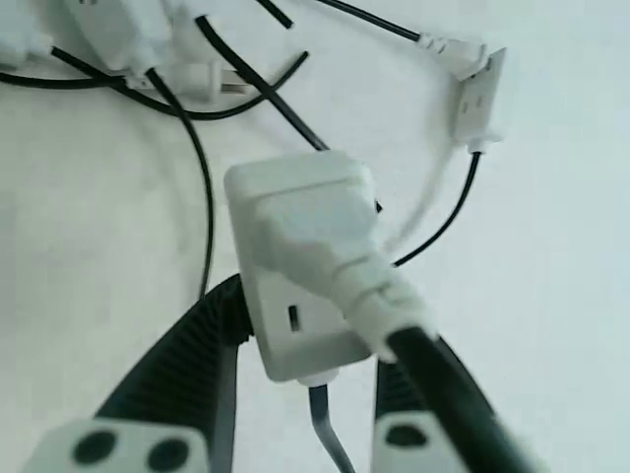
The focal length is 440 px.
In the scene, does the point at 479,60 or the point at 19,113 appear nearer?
the point at 19,113

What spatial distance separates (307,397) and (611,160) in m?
0.28

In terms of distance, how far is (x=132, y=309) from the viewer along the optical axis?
0.20m

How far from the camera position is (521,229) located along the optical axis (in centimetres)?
29.4

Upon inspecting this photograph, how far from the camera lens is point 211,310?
144mm

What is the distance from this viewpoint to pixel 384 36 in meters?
0.25

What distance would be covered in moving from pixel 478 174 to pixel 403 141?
0.06 meters

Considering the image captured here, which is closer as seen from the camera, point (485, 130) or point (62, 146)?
point (62, 146)

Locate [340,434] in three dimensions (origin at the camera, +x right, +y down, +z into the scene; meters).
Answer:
(0.008, 0.108, 0.244)

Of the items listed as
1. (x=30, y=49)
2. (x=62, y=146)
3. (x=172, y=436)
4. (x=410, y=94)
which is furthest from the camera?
(x=410, y=94)

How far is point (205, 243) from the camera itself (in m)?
0.21

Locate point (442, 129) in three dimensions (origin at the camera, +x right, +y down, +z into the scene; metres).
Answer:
(0.070, -0.064, 0.267)

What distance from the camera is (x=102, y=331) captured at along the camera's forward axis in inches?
7.84

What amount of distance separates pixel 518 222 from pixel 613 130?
116mm

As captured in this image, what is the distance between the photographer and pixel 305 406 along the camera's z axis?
236 millimetres

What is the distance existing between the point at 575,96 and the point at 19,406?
0.37 metres

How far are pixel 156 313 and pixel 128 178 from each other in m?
0.06

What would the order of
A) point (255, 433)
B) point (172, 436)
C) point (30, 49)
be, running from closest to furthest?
point (172, 436)
point (30, 49)
point (255, 433)

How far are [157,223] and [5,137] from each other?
0.07 m

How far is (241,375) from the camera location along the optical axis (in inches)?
8.77

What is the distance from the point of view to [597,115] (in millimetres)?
321

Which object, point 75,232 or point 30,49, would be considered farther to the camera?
point 75,232

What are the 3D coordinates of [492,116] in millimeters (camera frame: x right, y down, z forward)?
(91, -65, 243)
